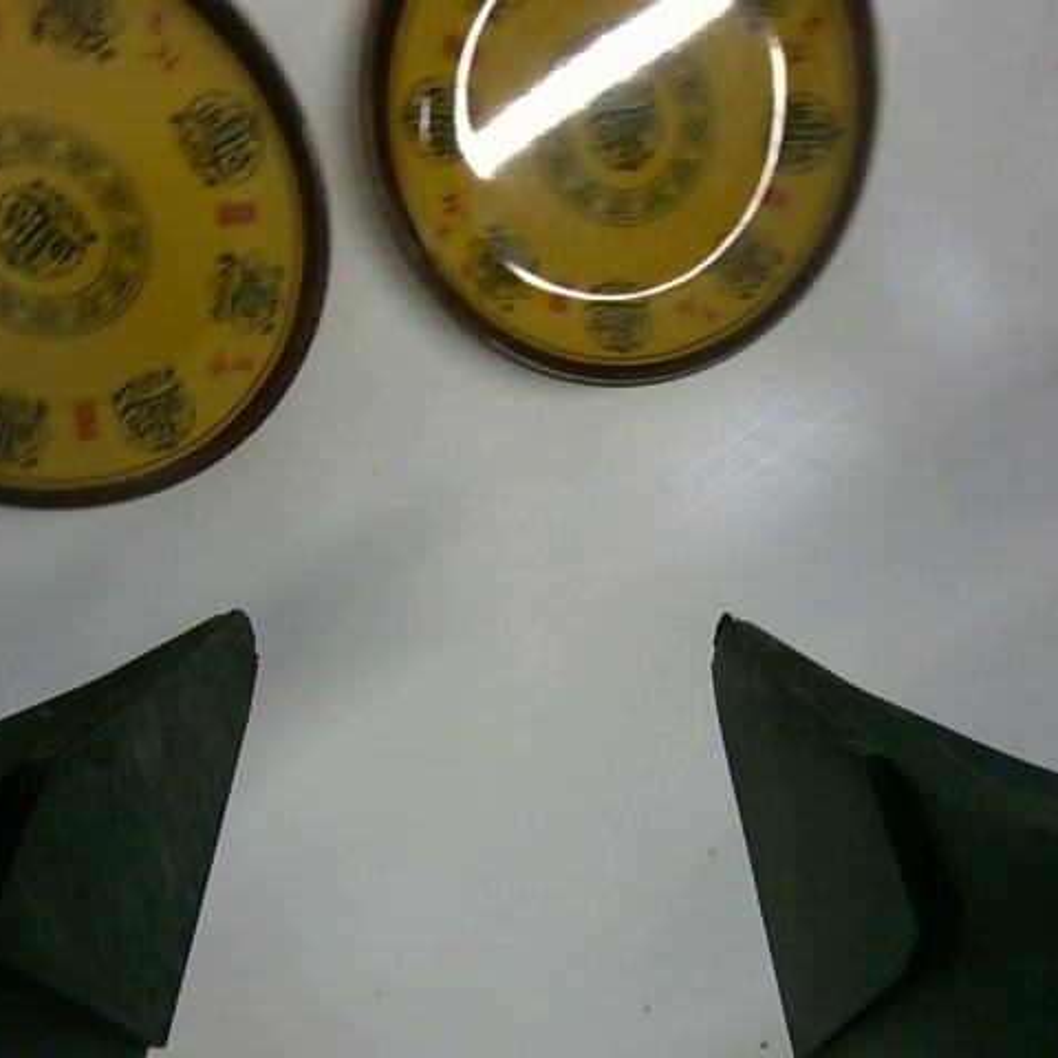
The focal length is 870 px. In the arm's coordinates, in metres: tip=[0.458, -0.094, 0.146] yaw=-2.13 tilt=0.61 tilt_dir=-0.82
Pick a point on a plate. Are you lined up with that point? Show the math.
Plate: at (618, 181)
Where the gripper would land if lowered vertically: (424, 473)
Error right in the image ≈ 0.060 m
Error up in the image ≈ 0.087 m
Image right, in the arm's axes = (cos(yaw), sin(yaw)) = (cos(-2.13), sin(-2.13)) = (-0.531, -0.848)
Image up, in the arm's axes = (-sin(yaw), cos(yaw)) = (0.848, -0.531)
Move = error right * image right + error up * image up = 0.060 * (-0.531, -0.848) + 0.087 * (0.848, -0.531) = (0.042, -0.097) m
New position = tip + move = (0.458, -0.094) + (0.042, -0.097) = (0.500, -0.191) m
Length of the move = sqrt(0.042^2 + (-0.097)^2) = 0.106 m
Lined up (within 0.02 m)? 0.106 >= 0.02, so no
